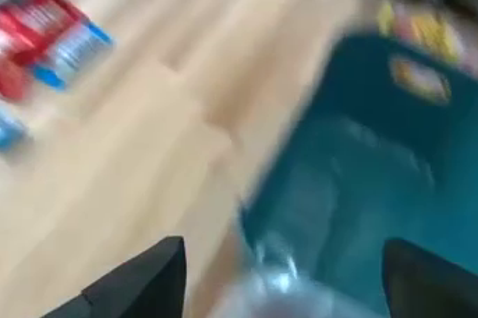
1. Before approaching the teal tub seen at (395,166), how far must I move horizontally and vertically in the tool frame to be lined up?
Right 149 mm; down 96 mm.
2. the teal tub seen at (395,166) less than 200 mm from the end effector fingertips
No.
